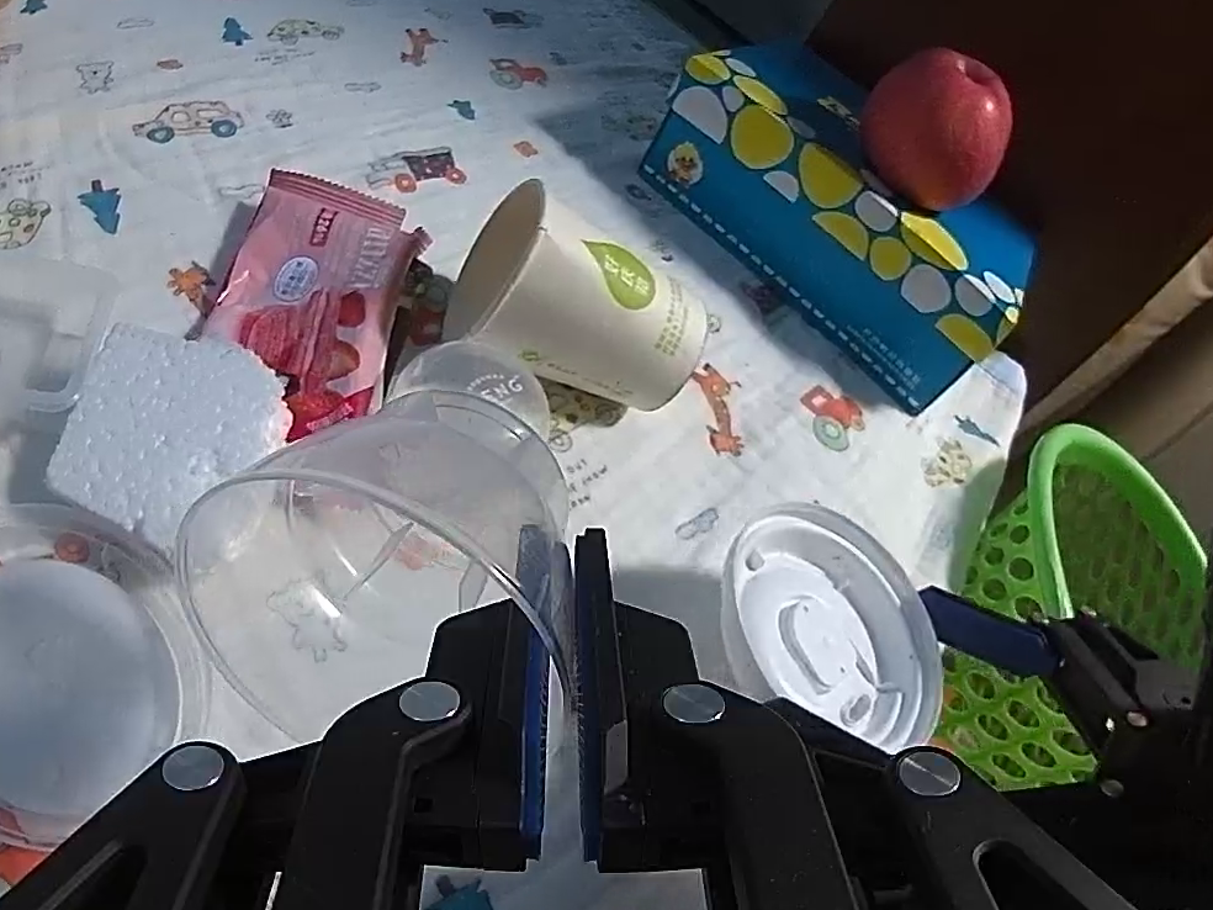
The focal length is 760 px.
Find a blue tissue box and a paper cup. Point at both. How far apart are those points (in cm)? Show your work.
Blue tissue box: pixel (755, 149), depth ≈ 38.1 cm
Paper cup: pixel (549, 289), depth ≈ 25.0 cm
Offset in the image plane ≈ 13.6 cm
Depth offset = 38.1 − 25.0 = 13.1 cm
Total distance = √(offset in the image plane² + depth offset²) = √(13.6² + 13.1²) = 18.9 cm
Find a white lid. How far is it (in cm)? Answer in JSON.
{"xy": [830, 628], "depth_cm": 23.0}
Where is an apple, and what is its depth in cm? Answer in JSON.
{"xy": [939, 110], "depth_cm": 32.8}
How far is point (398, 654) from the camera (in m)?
0.140
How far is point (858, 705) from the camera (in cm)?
21.3
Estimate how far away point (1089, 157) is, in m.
0.401
